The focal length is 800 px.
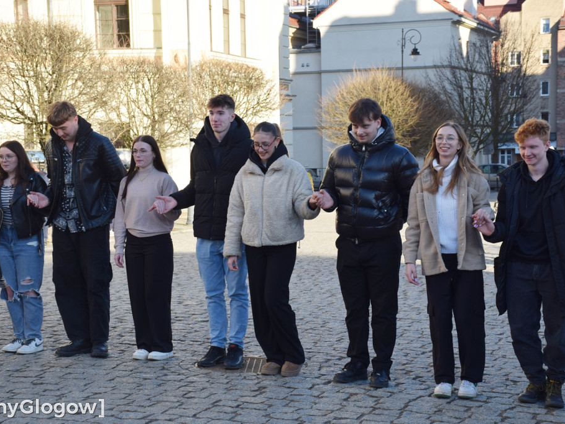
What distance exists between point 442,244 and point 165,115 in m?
20.5

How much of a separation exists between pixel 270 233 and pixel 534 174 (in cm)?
201

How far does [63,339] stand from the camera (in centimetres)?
774

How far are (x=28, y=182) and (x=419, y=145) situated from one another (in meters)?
33.3

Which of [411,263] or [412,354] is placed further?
[412,354]

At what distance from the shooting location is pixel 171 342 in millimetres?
7059

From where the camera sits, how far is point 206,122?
6.80m

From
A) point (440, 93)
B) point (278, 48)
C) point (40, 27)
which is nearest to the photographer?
point (40, 27)

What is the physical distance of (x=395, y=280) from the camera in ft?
19.6

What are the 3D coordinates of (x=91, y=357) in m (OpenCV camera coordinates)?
(-1.67, 1.27, 6.99)

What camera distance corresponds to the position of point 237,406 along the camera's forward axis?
5492 mm

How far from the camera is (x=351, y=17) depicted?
5663 centimetres

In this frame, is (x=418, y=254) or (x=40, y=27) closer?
(x=418, y=254)

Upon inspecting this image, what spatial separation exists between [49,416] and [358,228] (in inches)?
99.2

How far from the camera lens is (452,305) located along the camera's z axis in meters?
5.75

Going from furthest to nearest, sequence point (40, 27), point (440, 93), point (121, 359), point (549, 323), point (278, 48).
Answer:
1. point (440, 93)
2. point (278, 48)
3. point (40, 27)
4. point (121, 359)
5. point (549, 323)

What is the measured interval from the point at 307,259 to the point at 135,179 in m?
7.62

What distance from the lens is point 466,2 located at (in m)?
62.1

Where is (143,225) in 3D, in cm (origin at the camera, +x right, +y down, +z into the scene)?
(-119, 11, 687)

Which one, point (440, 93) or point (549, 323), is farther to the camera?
point (440, 93)

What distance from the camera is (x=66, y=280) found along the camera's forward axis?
719cm

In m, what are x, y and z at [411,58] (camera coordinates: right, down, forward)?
(8.79, -10.50, 54.52)

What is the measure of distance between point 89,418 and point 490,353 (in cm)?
348
